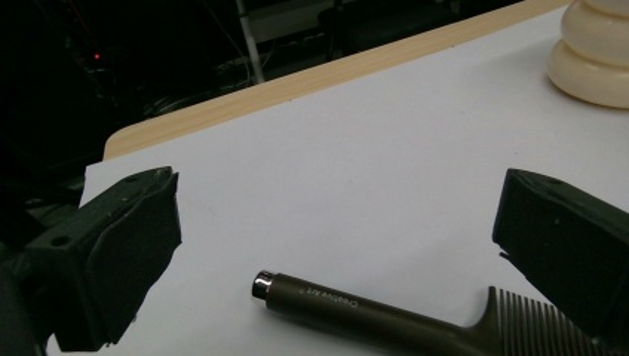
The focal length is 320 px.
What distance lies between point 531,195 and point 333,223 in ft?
0.457

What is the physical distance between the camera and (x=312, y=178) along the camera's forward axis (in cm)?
24.0

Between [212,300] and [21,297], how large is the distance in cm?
13.8

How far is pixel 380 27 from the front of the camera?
3.360 feet

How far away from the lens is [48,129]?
104.2 cm

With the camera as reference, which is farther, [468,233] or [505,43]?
[505,43]

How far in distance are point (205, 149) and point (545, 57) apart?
13.60 inches

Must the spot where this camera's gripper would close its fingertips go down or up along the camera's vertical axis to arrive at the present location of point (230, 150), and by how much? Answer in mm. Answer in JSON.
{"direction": "up", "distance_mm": 26}

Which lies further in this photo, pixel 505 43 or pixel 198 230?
pixel 505 43

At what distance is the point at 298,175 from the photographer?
0.245 meters

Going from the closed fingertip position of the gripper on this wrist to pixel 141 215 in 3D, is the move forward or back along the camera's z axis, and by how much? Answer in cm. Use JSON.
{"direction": "back", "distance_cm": 3.8}

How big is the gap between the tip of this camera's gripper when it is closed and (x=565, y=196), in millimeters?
61

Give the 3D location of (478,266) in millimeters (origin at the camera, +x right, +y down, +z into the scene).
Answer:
(89, 48, 174)

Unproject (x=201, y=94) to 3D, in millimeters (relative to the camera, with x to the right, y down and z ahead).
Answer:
(-592, -438, 1672)

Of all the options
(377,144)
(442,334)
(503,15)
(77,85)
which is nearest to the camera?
(442,334)

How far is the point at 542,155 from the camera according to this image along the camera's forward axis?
0.226 metres

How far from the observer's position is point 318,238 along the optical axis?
0.660 ft

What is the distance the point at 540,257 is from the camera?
7.5cm

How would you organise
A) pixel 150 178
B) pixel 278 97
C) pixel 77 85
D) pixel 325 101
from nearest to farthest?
1. pixel 150 178
2. pixel 325 101
3. pixel 278 97
4. pixel 77 85

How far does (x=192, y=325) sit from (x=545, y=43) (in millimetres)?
420

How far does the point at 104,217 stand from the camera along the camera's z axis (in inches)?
2.61

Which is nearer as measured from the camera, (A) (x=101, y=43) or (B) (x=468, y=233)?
(B) (x=468, y=233)

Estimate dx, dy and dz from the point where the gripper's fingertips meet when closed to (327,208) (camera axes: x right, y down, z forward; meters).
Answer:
(-0.001, 0.018, 0.106)

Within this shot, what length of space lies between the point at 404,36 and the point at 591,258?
1063 millimetres

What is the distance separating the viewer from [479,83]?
30.3 cm

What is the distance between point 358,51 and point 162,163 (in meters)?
0.845

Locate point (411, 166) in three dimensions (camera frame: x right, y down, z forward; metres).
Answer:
(0.071, -0.008, 0.236)
